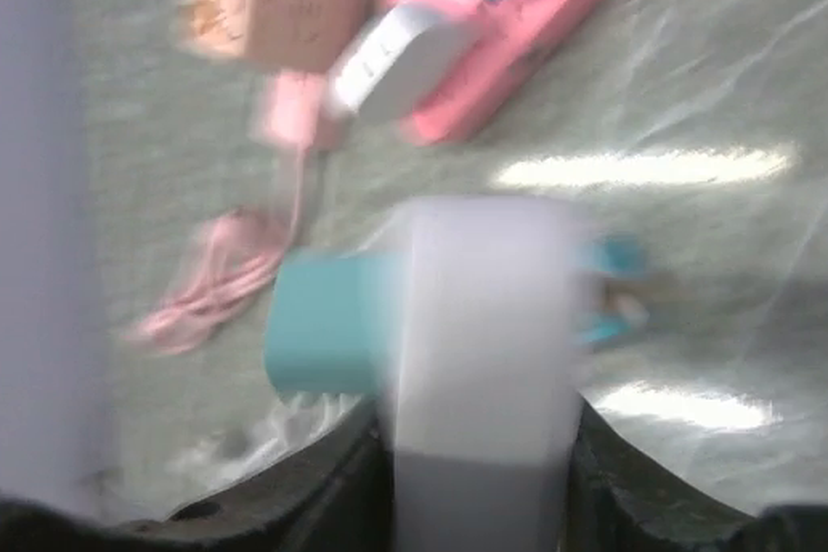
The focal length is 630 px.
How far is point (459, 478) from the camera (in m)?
0.109
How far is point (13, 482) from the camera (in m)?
0.665
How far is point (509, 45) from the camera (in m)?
0.306
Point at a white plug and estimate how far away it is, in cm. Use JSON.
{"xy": [401, 56], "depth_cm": 27.4}
